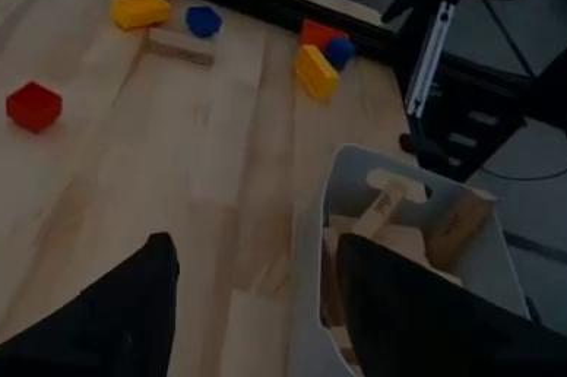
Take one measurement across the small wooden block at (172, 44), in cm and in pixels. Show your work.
Actual span ≈ 7.5 cm
Edges: (148, 38), (214, 54)
Span in the image = √((214 − 148)² + (54 − 38)²) = 68 px
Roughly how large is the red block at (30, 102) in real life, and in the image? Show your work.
Actual span ≈ 3.9 cm
Edges: (17, 89), (51, 123)
Span in the image = √((51 − 17)² + (123 − 89)²) = 48 px
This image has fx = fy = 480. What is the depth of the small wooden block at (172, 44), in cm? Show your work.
Depth = focal length × actual span / span in the image = 480 × 7.5 / 68 = 52.9 cm
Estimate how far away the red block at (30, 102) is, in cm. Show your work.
Depth = focal length × actual span / span in the image = 480 × 3.9 / 48 = 39.0 cm
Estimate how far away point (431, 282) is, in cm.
7.9
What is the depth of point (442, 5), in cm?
60.3
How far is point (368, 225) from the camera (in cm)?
34.6
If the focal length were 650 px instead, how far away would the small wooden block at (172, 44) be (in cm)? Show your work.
Depth = focal length × actual span / span in the image = 650 × 7.5 / 68 = 71.7 cm
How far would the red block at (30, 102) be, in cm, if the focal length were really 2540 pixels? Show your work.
Depth = focal length × actual span / span in the image = 2540 × 3.9 / 48 = 206.4 cm
